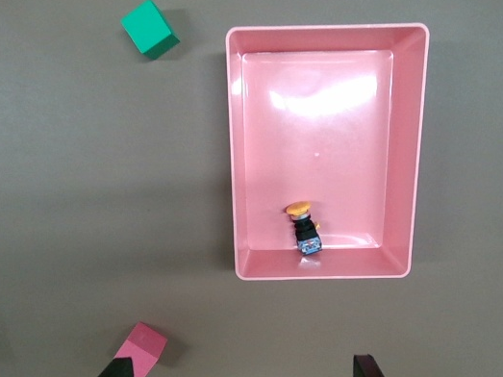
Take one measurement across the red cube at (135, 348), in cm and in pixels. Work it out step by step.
Physical span ≈ 6.2 cm
Edge pixels: (124, 341), (156, 362)
Apparent span = √((156 - 124)² + (362 - 341)²) = 38 px
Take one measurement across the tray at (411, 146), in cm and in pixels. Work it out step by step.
Physical span ≈ 32.3 cm
Edge pixels: (327, 26), (331, 278)
Apparent span = √((331 - 327)² + (278 - 26)²) = 252 px
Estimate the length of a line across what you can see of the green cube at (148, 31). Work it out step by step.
Physical span ≈ 5.1 cm
Edge pixels: (133, 42), (165, 19)
Apparent span = √((165 - 133)² + (42 - 19)²) = 39 px
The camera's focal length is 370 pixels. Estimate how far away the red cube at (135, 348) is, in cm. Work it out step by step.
Distance from the camera = focal length · physical span / apparent span = 370 · 6.2 / 38 = 60.4 cm
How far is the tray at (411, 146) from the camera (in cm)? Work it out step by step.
Distance from the camera = focal length · physical span / apparent span = 370 · 32.3 / 252 = 47.4 cm
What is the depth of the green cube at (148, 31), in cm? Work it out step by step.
Distance from the camera = focal length · physical span / apparent span = 370 · 5.1 / 39 = 48.4 cm
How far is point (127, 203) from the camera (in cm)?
59.0
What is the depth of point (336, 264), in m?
0.549
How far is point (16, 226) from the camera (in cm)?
60.2
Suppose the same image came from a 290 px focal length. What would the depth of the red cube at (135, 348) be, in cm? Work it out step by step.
Distance from the camera = focal length · physical span / apparent span = 290 · 6.2 / 38 = 47.3 cm
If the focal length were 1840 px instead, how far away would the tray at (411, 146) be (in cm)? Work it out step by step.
Distance from the camera = focal length · physical span / apparent span = 1840 · 32.3 / 252 = 235.8 cm
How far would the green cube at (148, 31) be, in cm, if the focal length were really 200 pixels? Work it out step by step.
Distance from the camera = focal length · physical span / apparent span = 200 · 5.1 / 39 = 26.2 cm
